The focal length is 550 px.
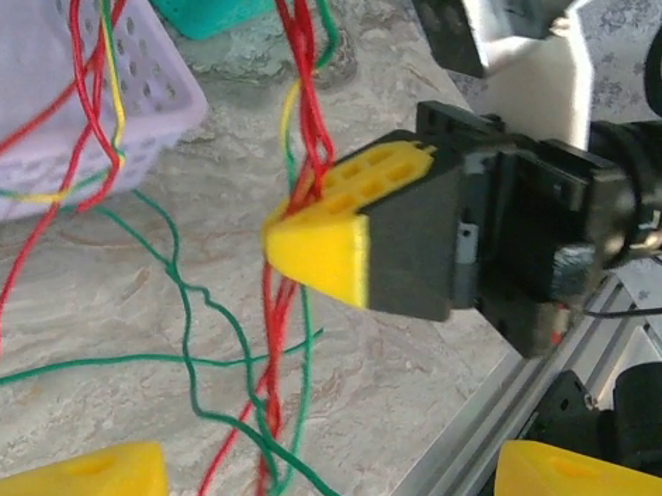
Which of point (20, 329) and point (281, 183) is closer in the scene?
point (20, 329)

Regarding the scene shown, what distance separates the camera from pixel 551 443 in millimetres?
418

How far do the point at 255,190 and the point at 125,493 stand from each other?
330mm

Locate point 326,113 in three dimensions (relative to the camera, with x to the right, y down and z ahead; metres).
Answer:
(-0.004, -0.117, 0.484)

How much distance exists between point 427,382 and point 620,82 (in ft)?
1.381

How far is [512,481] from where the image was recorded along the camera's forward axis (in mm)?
86

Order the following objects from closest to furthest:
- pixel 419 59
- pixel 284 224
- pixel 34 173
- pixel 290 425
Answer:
1. pixel 284 224
2. pixel 34 173
3. pixel 290 425
4. pixel 419 59

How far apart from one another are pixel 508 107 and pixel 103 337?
0.747 ft

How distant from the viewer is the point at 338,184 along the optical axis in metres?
0.196

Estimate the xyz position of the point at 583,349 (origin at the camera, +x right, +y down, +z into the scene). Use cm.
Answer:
(26.1, 10.4, 56.6)

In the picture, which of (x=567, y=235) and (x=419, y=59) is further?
(x=419, y=59)

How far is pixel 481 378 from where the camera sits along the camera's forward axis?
0.453 metres

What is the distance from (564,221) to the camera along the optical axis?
174mm

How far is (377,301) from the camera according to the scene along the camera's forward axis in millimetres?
187

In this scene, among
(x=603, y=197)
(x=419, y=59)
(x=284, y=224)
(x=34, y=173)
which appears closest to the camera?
(x=603, y=197)

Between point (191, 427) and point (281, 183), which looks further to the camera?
point (281, 183)

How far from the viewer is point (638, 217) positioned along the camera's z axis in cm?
20.0

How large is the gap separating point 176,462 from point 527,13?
0.846ft

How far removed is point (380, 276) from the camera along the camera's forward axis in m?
0.183

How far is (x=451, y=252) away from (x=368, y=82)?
0.389 m

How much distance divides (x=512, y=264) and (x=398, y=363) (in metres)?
0.229

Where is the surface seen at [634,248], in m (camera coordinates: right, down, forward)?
(0.113, 0.000, 0.207)

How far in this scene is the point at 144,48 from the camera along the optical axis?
28.7cm
